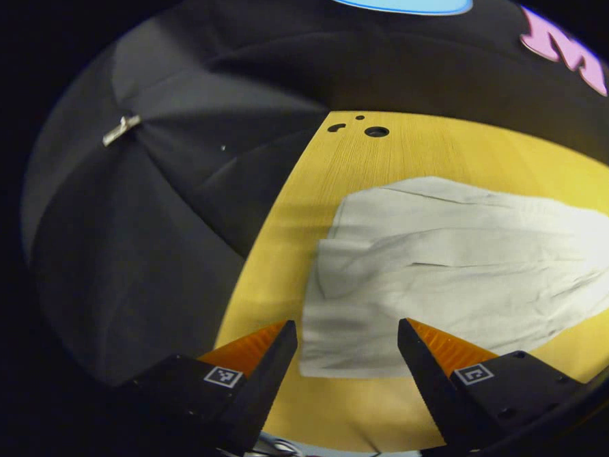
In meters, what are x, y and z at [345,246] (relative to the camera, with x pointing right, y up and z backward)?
(0.045, -0.024, -0.242)

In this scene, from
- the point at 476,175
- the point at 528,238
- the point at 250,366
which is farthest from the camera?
the point at 476,175

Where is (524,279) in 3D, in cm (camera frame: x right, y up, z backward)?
(24.1, -6.8, -14.4)

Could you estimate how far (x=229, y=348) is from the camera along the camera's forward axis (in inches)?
3.86

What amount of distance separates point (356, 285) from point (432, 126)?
1.421ft

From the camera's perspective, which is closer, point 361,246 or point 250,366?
point 250,366

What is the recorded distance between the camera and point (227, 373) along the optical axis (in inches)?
2.66

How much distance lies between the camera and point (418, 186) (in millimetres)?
271

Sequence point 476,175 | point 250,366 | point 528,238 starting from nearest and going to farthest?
point 250,366
point 528,238
point 476,175

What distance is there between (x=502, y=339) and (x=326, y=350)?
177 millimetres

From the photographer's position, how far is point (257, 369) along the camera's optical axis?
0.080 m

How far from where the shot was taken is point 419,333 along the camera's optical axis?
0.102 m

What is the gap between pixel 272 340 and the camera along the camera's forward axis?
113mm

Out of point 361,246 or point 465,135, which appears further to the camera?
point 465,135

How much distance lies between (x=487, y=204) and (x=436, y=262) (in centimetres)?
13.9

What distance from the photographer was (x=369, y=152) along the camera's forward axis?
35.8cm

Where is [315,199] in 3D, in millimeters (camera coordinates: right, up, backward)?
(16, 48, -314)

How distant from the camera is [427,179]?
274mm

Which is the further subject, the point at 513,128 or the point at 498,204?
the point at 513,128

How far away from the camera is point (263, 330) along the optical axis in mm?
126

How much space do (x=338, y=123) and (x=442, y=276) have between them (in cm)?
43.9

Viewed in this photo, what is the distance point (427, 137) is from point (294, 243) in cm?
35.5

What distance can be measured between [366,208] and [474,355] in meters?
0.232
